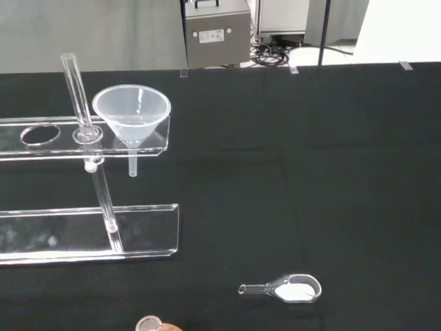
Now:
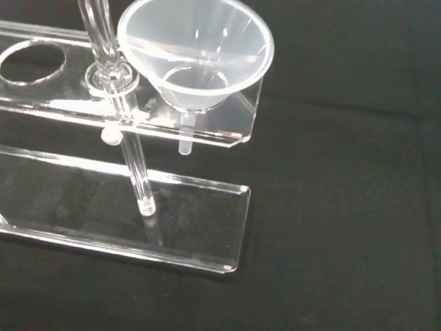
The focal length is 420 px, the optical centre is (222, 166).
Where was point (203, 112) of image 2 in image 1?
[140, 141]
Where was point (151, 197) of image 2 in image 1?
[113, 218]
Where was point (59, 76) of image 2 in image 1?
[57, 139]
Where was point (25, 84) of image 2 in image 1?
[38, 144]
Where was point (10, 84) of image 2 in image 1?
[29, 145]
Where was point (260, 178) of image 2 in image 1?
[184, 199]
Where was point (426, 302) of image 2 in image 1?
[296, 246]
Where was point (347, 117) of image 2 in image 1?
[236, 155]
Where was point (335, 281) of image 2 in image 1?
[240, 246]
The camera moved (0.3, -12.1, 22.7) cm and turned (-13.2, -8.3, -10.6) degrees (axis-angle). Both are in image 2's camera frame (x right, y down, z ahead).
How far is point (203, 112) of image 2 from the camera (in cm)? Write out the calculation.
In image 1: (140, 141)
Lens distortion: small
Without the rotation = (140, 141) rotated by (13.2, 8.3, 10.6) degrees = (215, 33)
Disparity in y = 33 − 112 = -79 px
Pixels from centre = 33 − 166 = -133 px
Depth = (focal length × move down − pixels from centre × move ahead) / disparity = (420 × (-12.1) − (-133) × 22.7) / (-79) = (-5082 − (-3019.1)) / (-79) = -2062.9 / (-79) = 26.1 cm
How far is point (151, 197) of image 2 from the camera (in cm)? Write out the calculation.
In image 1: (113, 218)
Lens distortion: small
Without the rotation = (113, 218) rotated by (13.2, 8.3, 10.6) degrees = (177, 106)
Disparity in y = 106 − 197 = -91 px
Pixels from centre = 106 − 166 = -60 px
Depth = (focal length × move down − pixels from centre × move ahead) / disparity = (420 × (-12.1) − (-60) × 22.7) / (-91) = (-5082 − (-1362)) / (-91) = -3720 / (-91) = 40.9 cm
